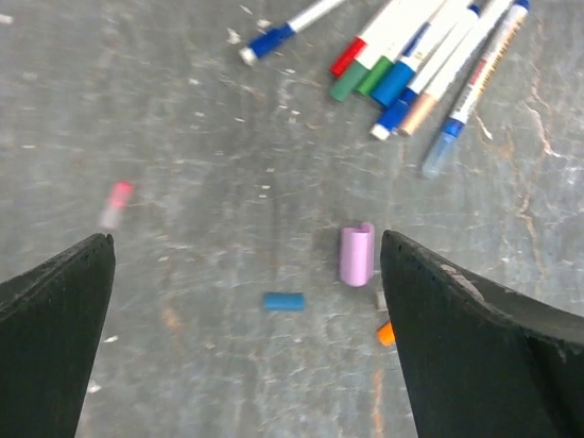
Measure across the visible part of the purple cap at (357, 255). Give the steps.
Real span: about 4.2 cm
Endpoints: (357, 228), (357, 286)
Apparent span = 286 - 228 = 58 px
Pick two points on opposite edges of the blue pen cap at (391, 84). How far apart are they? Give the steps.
Real span: about 3.2 cm
Endpoints: (378, 102), (407, 66)
Apparent span = sqrt((407 - 378)^2 + (102 - 66)^2) = 46 px
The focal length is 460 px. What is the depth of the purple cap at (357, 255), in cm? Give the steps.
Distance from the camera = focal length * real span / apparent span = 460 * 4.2 / 58 = 33.3 cm
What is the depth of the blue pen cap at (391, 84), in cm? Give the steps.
Distance from the camera = focal length * real span / apparent span = 460 * 3.2 / 46 = 32.0 cm
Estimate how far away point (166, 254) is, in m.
0.373
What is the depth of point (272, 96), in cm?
35.1
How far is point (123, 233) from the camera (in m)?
0.379
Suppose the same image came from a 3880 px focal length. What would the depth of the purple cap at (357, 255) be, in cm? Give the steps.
Distance from the camera = focal length * real span / apparent span = 3880 * 4.2 / 58 = 281.0 cm
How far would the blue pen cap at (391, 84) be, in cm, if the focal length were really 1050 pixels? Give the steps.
Distance from the camera = focal length * real span / apparent span = 1050 * 3.2 / 46 = 73.0 cm
